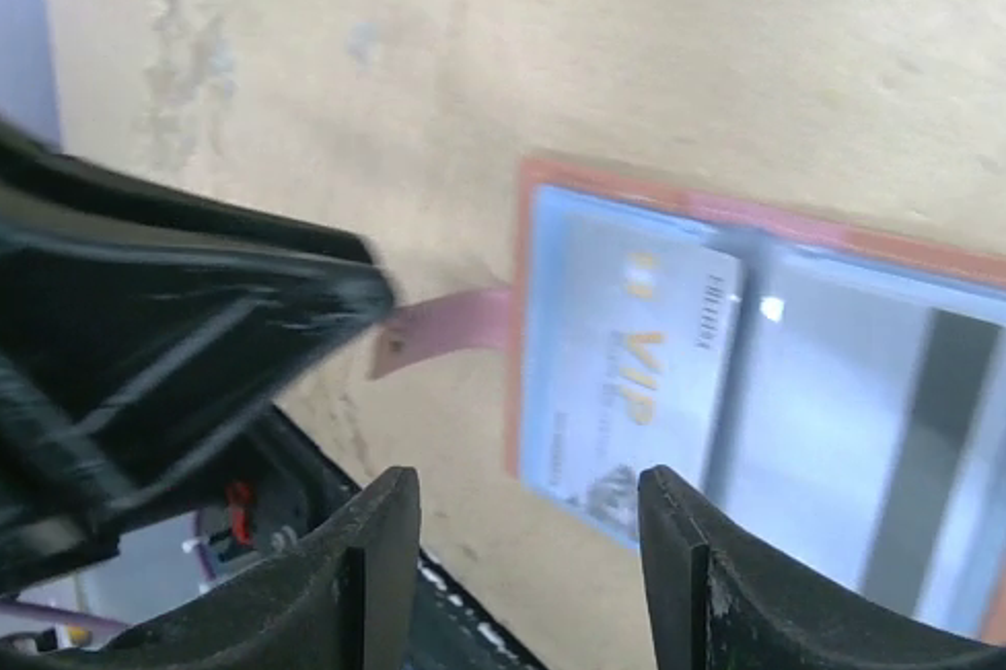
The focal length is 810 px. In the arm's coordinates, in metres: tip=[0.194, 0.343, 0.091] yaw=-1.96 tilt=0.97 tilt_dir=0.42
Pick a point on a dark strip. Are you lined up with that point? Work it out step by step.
Dark strip: at (961, 344)
Spot straight below the gripper: (747, 401)
Offset right in the picture ≈ 0.046 m
Offset up in the picture ≈ 0.021 m
Picture right, in the arm's axes = (cos(yaw), sin(yaw)) = (cos(-1.96), sin(-1.96)) = (-0.379, -0.925)
Picture up, in the arm's axes = (-sin(yaw), cos(yaw)) = (0.925, -0.379)
Move = offset right × picture right + offset up × picture up = 0.046 × (-0.379, -0.925) + 0.021 × (0.925, -0.379) = (0.002, -0.051) m
New position = tip + move = (0.194, 0.343) + (0.002, -0.051) = (0.196, 0.292) m
Distance to move = √(0.002² + (-0.051)²) = 0.051 m
Lined up (within 0.02 m)? 0.051 ≥ 0.02, so no
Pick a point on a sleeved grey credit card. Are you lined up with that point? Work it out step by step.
Sleeved grey credit card: at (636, 307)
Spot straight below the gripper: (747, 401)
Offset right in the picture ≈ -0.036 m
Offset up in the picture ≈ 0.019 m
Picture right, in the arm's axes = (cos(yaw), sin(yaw)) = (cos(-1.96), sin(-1.96)) = (-0.379, -0.925)
Picture up, in the arm's axes = (-sin(yaw), cos(yaw)) = (0.925, -0.379)
Move = offset right × picture right + offset up × picture up = -0.036 × (-0.379, -0.925) + 0.019 × (0.925, -0.379) = (0.031, 0.026) m
New position = tip + move = (0.194, 0.343) + (0.031, 0.026) = (0.225, 0.369) m
Distance to move = √(0.031² + 0.026²) = 0.040 m
Lined up (within 0.02 m)? 0.040 ≥ 0.02, so no
